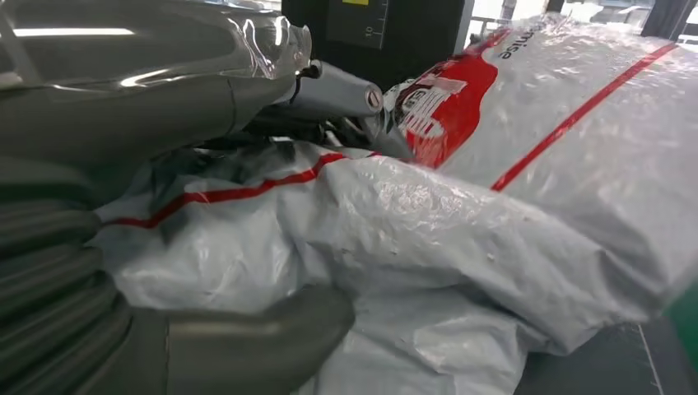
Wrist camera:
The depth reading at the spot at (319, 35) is 27.7 cm.
